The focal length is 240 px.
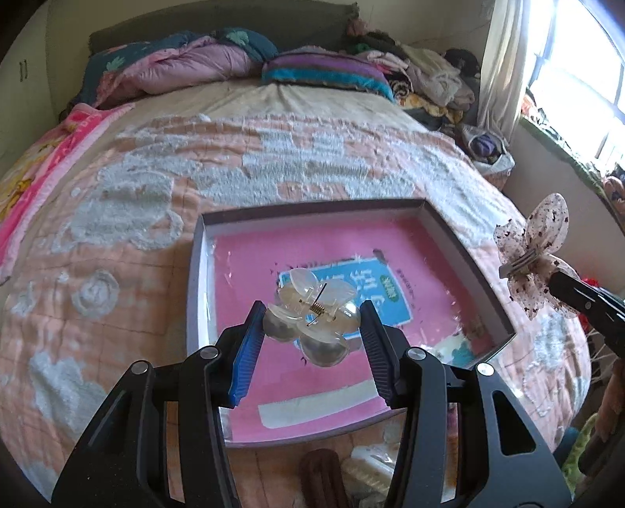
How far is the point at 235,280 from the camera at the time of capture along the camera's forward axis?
9.30 inches

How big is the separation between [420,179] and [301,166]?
0.783 feet

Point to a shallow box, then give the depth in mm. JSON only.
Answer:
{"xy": [311, 208], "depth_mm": 281}

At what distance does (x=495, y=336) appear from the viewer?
0.672ft

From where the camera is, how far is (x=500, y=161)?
3.458 feet

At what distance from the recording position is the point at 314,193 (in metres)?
0.346

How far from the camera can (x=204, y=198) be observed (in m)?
0.306

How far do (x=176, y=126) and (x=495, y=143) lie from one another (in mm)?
1654

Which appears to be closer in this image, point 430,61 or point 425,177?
point 425,177

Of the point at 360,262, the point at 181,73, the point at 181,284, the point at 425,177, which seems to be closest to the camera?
the point at 181,284

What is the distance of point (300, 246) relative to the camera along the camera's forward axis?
274mm

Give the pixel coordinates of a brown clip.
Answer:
[323, 478]

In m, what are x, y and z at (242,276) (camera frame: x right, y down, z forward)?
(-0.072, 0.023, 0.240)

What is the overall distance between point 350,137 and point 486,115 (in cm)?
149.5

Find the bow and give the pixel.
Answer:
(533, 254)

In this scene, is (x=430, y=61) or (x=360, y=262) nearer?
(x=360, y=262)

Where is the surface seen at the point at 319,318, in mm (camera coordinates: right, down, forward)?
(3, 28, 104)

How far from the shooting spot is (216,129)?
1.452 ft

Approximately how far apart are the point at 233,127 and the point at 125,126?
440 millimetres

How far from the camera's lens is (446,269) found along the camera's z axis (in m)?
0.277
